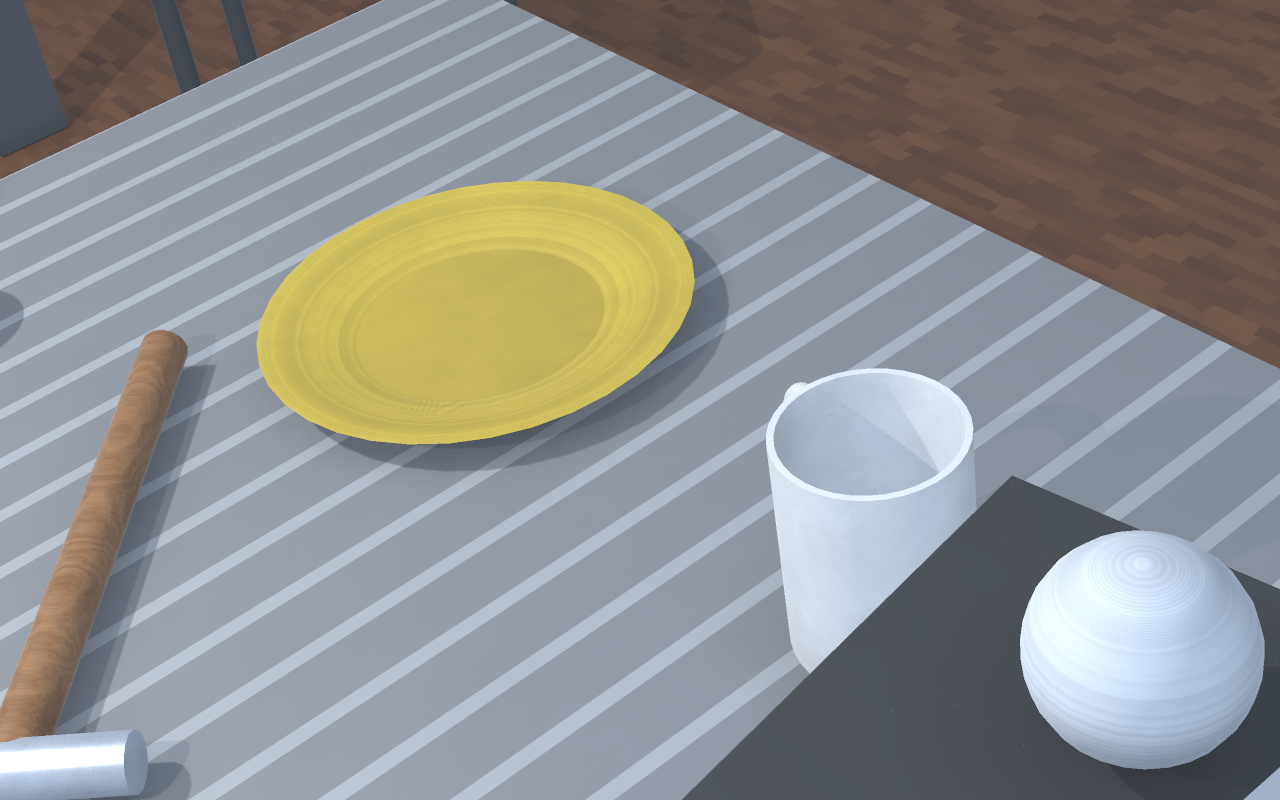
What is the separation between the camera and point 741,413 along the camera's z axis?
3.091ft

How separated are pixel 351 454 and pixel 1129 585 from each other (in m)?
0.58

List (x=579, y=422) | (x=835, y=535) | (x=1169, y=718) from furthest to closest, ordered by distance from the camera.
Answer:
1. (x=579, y=422)
2. (x=835, y=535)
3. (x=1169, y=718)

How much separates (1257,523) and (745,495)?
0.23 m

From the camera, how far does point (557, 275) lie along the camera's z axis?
105.0cm

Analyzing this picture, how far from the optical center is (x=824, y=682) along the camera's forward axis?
50.7 centimetres

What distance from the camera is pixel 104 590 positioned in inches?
35.08

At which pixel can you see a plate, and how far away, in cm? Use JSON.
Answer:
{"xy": [475, 312], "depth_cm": 103.3}

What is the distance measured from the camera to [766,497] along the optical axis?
89.2cm

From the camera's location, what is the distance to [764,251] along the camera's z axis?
1.05 meters

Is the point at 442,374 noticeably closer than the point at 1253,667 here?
No

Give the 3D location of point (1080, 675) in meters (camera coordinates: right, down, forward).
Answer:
(0.101, 0.063, 0.443)

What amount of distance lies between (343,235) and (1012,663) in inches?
26.01

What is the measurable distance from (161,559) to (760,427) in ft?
0.96

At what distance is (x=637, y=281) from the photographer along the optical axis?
1024 millimetres

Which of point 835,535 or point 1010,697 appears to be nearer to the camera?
point 1010,697

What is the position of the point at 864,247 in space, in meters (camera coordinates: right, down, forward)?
(0.121, -0.082, 1.039)

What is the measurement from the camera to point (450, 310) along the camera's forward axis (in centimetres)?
103.8
